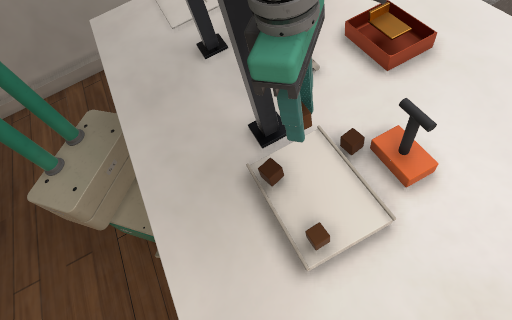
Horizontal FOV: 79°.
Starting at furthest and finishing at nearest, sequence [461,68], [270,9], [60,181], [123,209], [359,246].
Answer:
[123,209], [60,181], [461,68], [359,246], [270,9]

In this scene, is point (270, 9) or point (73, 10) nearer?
point (270, 9)

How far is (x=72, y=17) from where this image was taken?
1.920 m

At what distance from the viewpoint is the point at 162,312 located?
4.116 feet

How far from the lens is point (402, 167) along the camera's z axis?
530mm

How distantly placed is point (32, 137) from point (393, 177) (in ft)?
7.155

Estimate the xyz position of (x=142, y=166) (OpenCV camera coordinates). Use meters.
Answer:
(-0.249, 0.014, 0.683)

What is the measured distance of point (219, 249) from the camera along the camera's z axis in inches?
21.68

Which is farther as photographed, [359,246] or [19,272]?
[19,272]

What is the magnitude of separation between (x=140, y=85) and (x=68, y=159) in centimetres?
60.9

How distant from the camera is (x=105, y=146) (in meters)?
1.213

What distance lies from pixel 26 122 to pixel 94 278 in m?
1.294

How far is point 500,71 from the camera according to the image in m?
0.625

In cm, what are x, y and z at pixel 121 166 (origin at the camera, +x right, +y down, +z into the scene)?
(-54.6, 2.6, 126.4)

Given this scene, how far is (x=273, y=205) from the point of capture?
1.796 feet

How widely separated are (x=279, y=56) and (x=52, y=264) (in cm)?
164.5

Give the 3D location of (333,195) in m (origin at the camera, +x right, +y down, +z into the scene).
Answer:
(0.133, 0.061, 0.535)

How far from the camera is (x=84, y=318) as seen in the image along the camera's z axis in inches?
51.39

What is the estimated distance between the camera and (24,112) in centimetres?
211.5

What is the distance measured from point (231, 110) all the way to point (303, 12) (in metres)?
0.446

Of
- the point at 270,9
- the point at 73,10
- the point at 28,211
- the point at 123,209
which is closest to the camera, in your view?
the point at 270,9

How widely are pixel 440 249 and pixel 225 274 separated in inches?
13.52

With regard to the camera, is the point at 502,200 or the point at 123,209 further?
the point at 123,209
